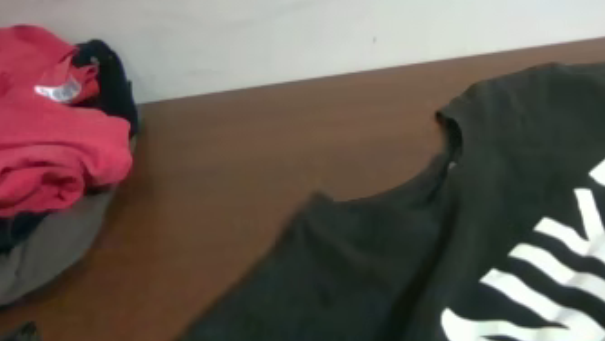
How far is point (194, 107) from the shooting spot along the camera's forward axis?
0.607 meters

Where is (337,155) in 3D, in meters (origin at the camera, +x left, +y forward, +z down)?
(-0.030, 0.493, -0.014)

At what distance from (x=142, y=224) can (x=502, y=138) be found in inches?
11.57

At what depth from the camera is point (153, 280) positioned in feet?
1.267

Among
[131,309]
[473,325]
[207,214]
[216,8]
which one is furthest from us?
[216,8]

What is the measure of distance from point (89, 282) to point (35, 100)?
15.7 cm

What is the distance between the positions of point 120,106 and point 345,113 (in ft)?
0.663

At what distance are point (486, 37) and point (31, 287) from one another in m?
0.504

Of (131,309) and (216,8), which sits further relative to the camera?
(216,8)

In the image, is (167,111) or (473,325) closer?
(473,325)

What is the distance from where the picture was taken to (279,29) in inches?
23.86

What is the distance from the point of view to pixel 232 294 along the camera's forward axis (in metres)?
0.366

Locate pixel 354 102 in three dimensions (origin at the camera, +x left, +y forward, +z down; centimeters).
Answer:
(-5.2, 57.5, -6.7)

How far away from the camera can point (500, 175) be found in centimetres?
43.5

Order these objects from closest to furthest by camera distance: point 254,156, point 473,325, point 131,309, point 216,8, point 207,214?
point 473,325
point 131,309
point 207,214
point 254,156
point 216,8

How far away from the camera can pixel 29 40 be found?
54.9cm

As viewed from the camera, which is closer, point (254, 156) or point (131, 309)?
point (131, 309)

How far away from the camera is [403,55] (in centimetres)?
63.6

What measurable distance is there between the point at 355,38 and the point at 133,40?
0.229 m

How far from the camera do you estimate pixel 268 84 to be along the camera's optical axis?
2.088 ft

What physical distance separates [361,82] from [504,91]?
0.491 feet

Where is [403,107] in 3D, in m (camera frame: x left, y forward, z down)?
(-0.096, 0.552, -0.060)

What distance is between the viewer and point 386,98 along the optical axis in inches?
22.64
